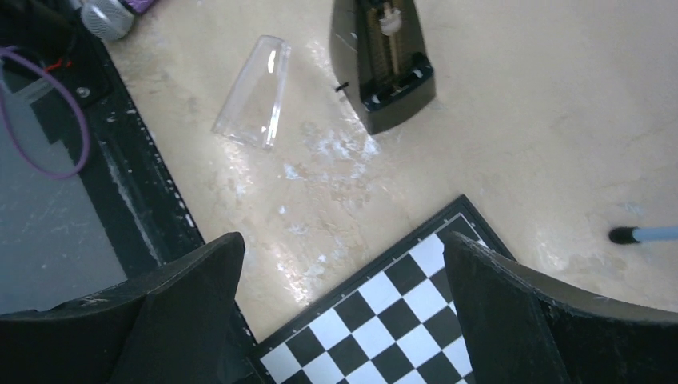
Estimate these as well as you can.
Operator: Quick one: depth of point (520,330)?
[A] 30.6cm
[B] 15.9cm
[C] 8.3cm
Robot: [C] 8.3cm
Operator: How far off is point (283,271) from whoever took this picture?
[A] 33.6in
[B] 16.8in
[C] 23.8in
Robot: [B] 16.8in
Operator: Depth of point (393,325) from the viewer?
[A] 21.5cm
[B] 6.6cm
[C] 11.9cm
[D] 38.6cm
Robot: [D] 38.6cm
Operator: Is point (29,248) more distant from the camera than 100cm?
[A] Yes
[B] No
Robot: [B] No
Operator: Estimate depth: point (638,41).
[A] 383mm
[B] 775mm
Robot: [A] 383mm
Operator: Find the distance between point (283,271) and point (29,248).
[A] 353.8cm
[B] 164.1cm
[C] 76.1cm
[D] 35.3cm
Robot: [D] 35.3cm
